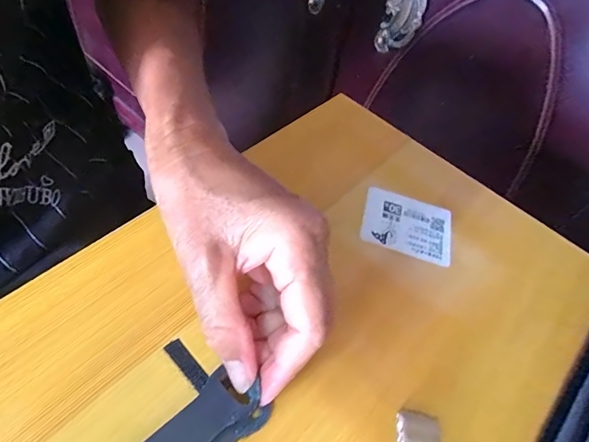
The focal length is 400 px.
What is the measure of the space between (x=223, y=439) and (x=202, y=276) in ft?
0.253

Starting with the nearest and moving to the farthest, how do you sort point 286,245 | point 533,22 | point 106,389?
point 286,245
point 106,389
point 533,22

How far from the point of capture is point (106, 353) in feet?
0.649

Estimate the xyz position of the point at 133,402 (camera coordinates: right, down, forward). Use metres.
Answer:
(-0.077, 0.087, 0.188)

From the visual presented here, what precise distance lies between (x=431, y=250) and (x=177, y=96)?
0.184 meters

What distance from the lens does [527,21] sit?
1.186ft

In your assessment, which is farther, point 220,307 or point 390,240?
point 390,240

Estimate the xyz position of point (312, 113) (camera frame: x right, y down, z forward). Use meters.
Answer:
(0.016, -0.103, 0.387)

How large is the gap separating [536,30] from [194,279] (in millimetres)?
365

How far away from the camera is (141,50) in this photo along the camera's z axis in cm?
23.3

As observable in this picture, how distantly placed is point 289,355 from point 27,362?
129 mm

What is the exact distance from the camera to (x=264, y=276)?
20.6 cm

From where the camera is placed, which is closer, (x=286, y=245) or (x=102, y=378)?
(x=286, y=245)

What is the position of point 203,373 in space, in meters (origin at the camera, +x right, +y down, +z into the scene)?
(-0.045, 0.075, 0.196)

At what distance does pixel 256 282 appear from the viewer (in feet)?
0.687

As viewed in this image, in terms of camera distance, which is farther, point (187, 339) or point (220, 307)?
point (187, 339)

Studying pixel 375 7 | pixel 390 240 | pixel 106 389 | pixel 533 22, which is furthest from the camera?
pixel 375 7

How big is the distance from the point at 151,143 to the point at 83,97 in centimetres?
15.7

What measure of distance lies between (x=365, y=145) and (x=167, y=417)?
281mm

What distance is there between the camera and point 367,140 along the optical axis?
372mm

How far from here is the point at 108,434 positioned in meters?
0.179

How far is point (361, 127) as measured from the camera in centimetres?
36.6

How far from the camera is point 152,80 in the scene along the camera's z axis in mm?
218
